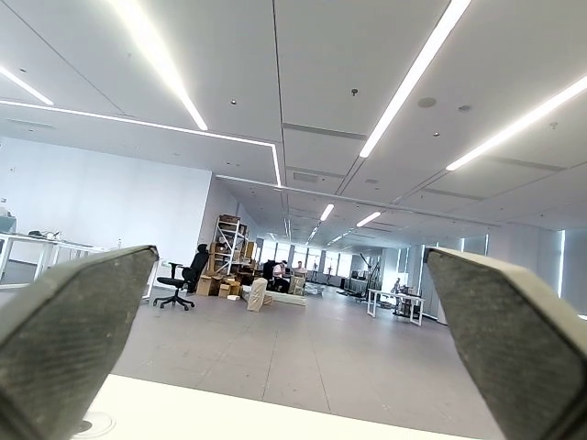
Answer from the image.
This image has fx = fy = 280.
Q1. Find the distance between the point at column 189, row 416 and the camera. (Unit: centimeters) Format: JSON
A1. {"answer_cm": 38.8}

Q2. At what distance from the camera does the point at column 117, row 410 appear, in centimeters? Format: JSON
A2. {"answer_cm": 37.6}

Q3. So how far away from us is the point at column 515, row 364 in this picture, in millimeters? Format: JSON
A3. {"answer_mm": 56}

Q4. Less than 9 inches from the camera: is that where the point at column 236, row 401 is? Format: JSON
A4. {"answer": false}

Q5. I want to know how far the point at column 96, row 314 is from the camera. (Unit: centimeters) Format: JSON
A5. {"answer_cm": 6.2}

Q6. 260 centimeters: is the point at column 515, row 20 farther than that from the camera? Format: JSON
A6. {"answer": false}

